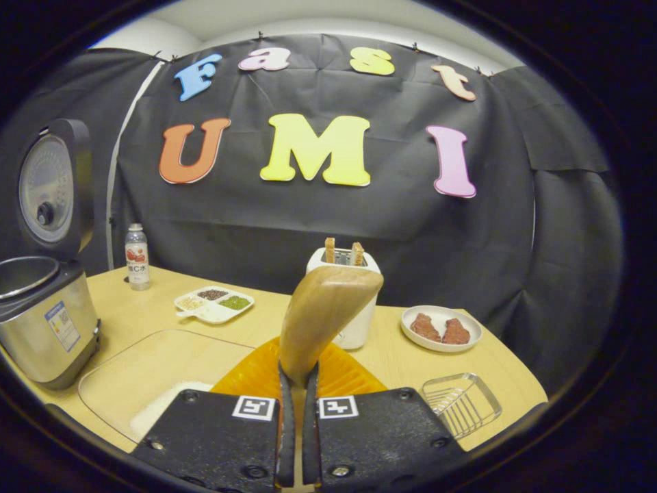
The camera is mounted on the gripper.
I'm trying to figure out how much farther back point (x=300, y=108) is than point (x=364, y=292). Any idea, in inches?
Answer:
22.7
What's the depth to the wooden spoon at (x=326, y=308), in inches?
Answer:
3.2
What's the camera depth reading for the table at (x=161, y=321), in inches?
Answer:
12.7
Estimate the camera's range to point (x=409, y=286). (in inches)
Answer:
26.6
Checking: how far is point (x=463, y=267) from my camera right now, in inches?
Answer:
25.9
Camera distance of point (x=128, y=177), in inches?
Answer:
23.9
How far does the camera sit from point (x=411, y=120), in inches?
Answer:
25.4
